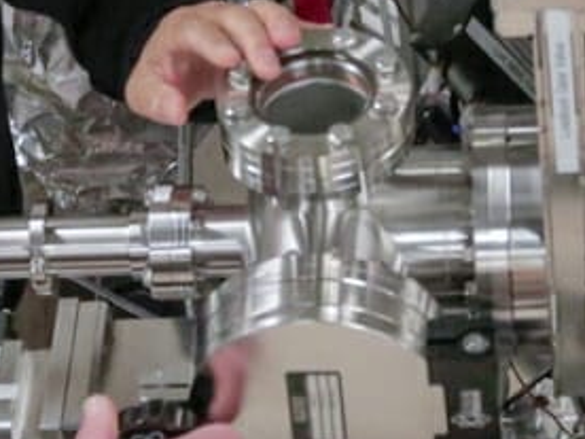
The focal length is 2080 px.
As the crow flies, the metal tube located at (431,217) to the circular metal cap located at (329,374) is 12 centimetres.
